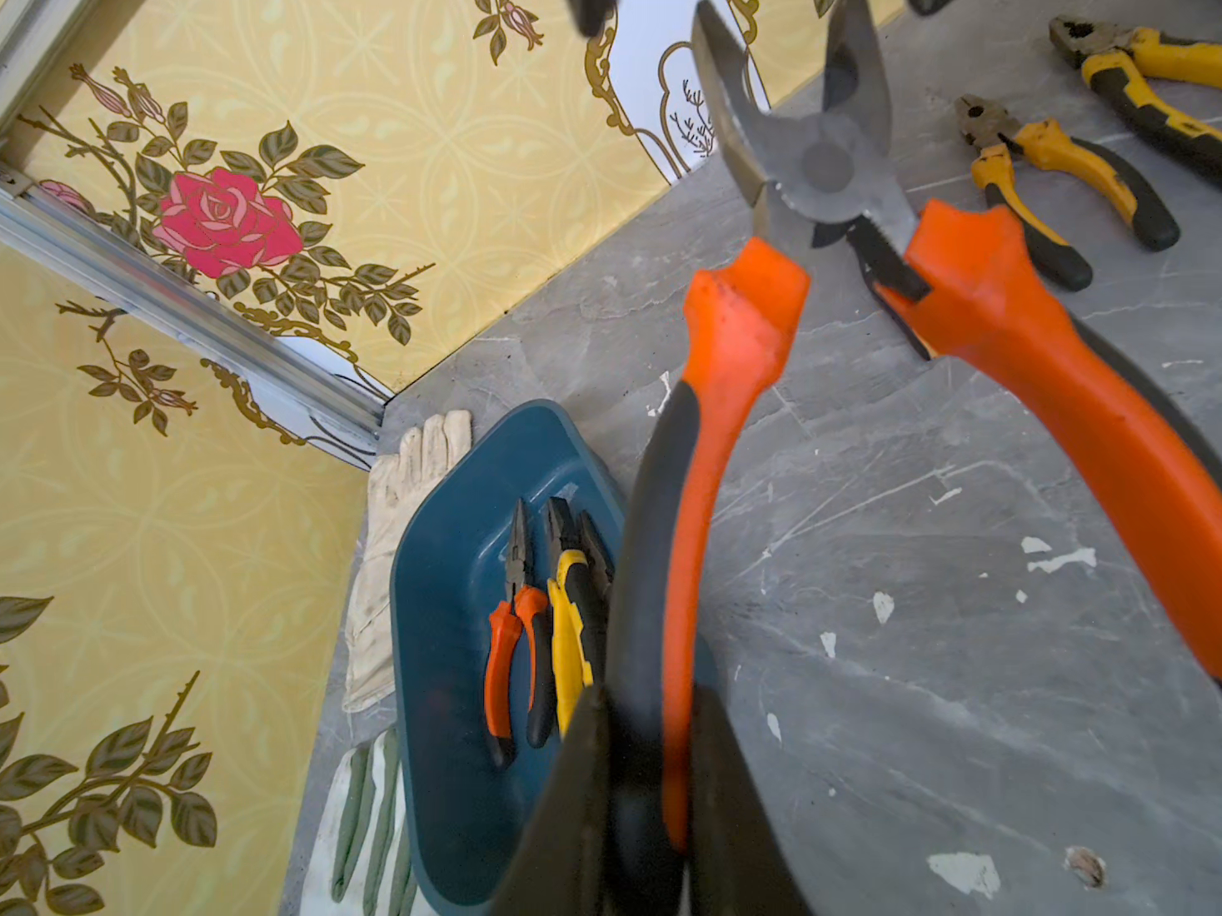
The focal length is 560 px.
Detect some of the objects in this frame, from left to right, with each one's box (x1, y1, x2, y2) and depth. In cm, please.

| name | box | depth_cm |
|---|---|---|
| white work glove | [342, 411, 471, 712] | 56.1 |
| blue plastic bin | [391, 400, 624, 916] | 28.5 |
| orange black pliers | [483, 498, 556, 770] | 35.6 |
| yellow black pliers | [546, 496, 607, 737] | 31.5 |
| yellow black pliers | [955, 94, 1180, 291] | 33.5 |

